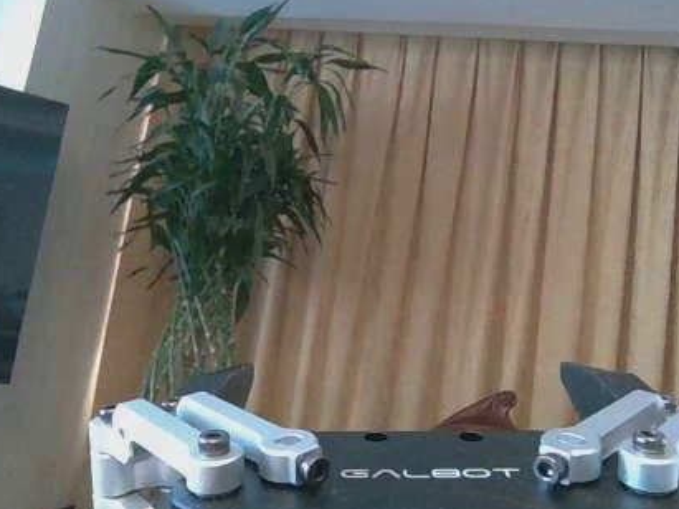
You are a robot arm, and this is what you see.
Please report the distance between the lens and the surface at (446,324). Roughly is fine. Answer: The range from the camera to the surface at (446,324) is 266 cm.
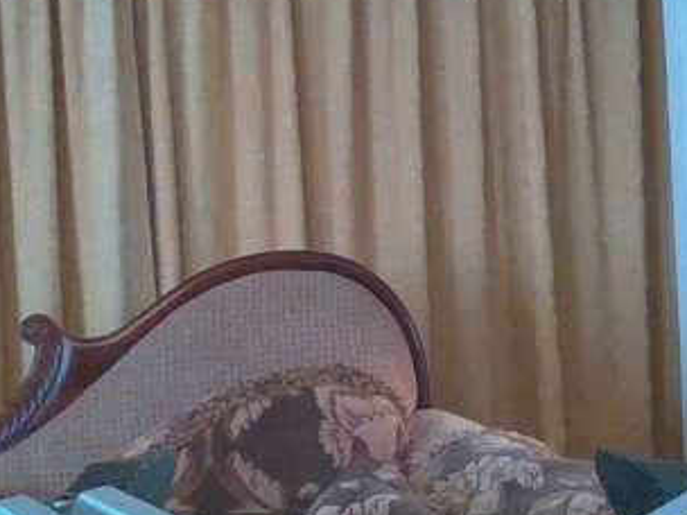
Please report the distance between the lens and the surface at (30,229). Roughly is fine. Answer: The range from the camera to the surface at (30,229) is 226 cm.
